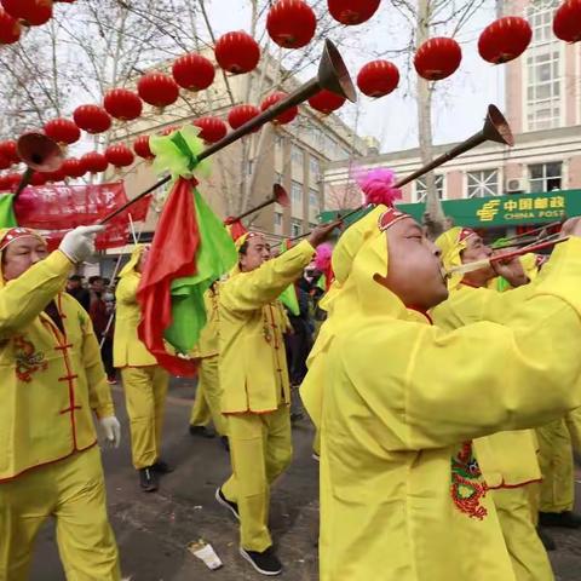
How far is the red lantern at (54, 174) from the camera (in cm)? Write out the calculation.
Opposite edges: (44, 175), (64, 172)
Real span ≈ 25.9 cm
Span in the image = √((64 − 44)² + (175 − 172)²) = 20 px
Focal length ≈ 540 px
Distance = focal length × real span ÷ span in the image = 540 × 25.9 ÷ 20 = 699.3 cm
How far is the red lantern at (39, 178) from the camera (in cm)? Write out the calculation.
Opposite edges: (30, 179), (47, 179)
Real span ≈ 20.9 cm
Span in the image = 47 − 30 = 17 px
Distance = focal length × real span ÷ span in the image = 540 × 20.9 ÷ 17 = 663.9 cm
